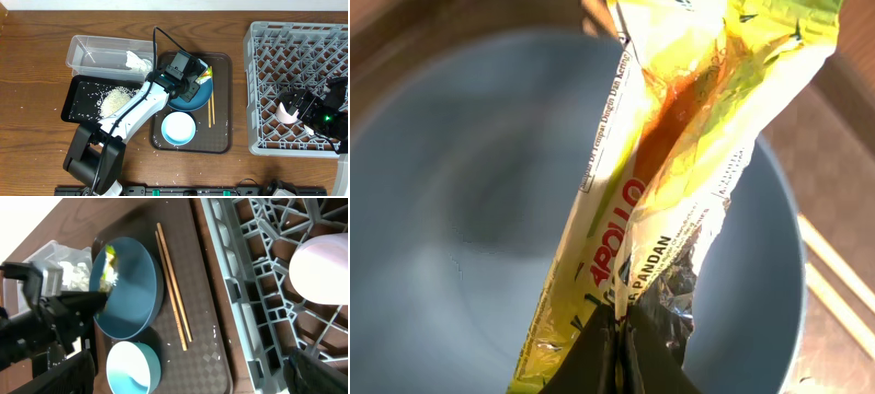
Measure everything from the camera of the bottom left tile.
Depth of the pink cup at (346, 266) from the viewer? [cm] Leave out the unit. Answer: 15.8
Distance from camera: which is greater, the point at (291, 204) or the point at (140, 294)? Answer: point at (140, 294)
the depth at the point at (267, 341)? [cm] Leave out the unit. Answer: 30.6
The point at (127, 343) is less than 24 cm from camera, true? Answer: No
Along the viewing direction, how far away is the point at (271, 308)? [cm] Leave out the unit. Answer: 31.2
Checking: how far is the point at (163, 313) from my camera right now? [cm] Leave out the unit. Answer: 43.8
the camera and the point at (153, 218) more than 20 cm apart? Answer: Yes
